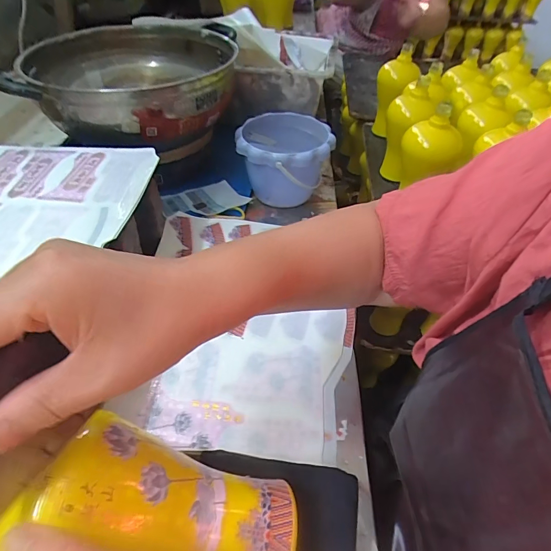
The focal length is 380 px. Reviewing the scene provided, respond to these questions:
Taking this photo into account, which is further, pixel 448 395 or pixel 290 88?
pixel 290 88

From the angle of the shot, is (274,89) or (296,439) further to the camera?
(274,89)

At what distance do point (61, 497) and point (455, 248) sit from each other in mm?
280

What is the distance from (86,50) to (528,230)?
746 mm

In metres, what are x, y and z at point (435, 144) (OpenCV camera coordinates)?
(0.285, -0.232, 0.669)

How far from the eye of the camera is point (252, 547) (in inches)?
8.85

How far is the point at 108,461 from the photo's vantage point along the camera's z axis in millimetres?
205

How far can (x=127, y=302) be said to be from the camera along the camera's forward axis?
170 mm

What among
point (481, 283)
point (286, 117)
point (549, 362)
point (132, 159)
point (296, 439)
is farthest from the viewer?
point (286, 117)

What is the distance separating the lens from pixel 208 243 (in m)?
0.584

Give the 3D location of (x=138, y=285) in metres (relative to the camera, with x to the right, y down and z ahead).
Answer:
(-0.063, 0.004, 0.174)

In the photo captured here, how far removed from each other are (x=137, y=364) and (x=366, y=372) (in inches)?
31.96

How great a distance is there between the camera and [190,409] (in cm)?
39.9

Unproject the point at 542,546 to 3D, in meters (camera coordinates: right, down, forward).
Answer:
(0.112, 0.114, 0.158)

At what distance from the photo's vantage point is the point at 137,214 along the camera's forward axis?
1.515ft

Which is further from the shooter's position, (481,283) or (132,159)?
(132,159)

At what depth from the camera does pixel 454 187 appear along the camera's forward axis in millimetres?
267

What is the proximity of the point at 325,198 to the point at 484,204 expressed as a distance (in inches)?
18.38

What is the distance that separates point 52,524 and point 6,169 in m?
0.454

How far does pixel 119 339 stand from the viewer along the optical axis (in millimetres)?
169

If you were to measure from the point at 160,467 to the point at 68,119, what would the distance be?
1.643 feet

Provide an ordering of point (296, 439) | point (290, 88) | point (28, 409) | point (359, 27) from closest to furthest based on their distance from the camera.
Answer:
1. point (28, 409)
2. point (296, 439)
3. point (290, 88)
4. point (359, 27)

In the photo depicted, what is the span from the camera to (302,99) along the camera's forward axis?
807 millimetres
